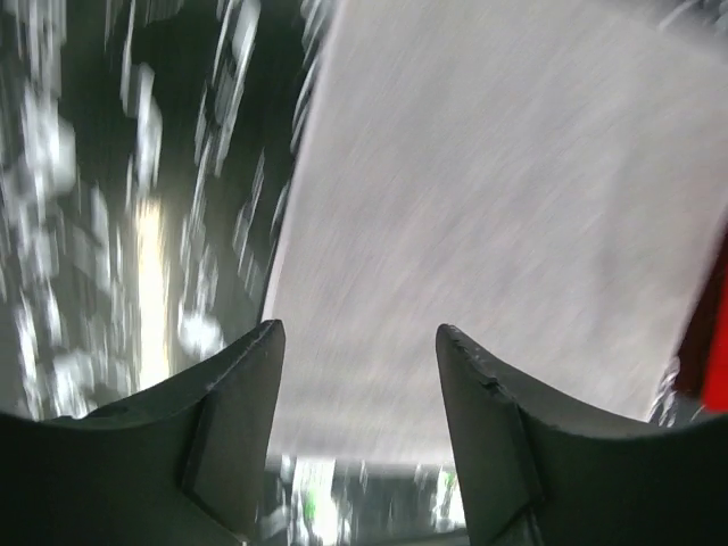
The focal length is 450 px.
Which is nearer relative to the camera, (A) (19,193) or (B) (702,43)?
(A) (19,193)

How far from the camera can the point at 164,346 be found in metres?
0.291

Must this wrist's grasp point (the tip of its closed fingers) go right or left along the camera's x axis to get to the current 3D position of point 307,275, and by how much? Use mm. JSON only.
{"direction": "left", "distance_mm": 38}

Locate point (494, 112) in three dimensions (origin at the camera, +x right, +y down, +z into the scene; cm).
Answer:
(9.1, -11.7, 31.3)

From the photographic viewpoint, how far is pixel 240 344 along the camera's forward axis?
0.389 feet

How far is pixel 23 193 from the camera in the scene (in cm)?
25.5

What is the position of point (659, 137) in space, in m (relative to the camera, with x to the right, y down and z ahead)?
(0.234, -0.112, 0.350)

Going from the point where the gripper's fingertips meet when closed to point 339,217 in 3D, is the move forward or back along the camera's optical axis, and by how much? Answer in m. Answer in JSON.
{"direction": "forward", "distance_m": 0.153}

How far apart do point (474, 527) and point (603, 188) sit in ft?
1.069

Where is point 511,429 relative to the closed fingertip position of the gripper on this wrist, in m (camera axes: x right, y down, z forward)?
(0.026, 0.005, -0.078)

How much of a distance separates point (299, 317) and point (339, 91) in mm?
153

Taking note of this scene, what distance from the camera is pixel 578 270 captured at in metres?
0.357

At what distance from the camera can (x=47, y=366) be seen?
0.277m

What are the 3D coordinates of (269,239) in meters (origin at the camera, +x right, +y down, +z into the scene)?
(-0.064, -0.025, 0.294)

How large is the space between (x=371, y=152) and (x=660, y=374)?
0.333 metres

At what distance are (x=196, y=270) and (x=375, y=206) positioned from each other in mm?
126

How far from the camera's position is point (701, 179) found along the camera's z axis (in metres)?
0.368

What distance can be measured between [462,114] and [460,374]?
24.7cm

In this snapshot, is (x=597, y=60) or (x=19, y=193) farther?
(x=597, y=60)

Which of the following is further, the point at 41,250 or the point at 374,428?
the point at 374,428

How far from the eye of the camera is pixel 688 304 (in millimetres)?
393

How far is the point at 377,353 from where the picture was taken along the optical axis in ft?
1.080

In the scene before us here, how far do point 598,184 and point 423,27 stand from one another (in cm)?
18.0

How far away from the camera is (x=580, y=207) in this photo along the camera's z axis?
346 millimetres

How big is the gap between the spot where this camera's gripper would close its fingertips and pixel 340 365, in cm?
18.2
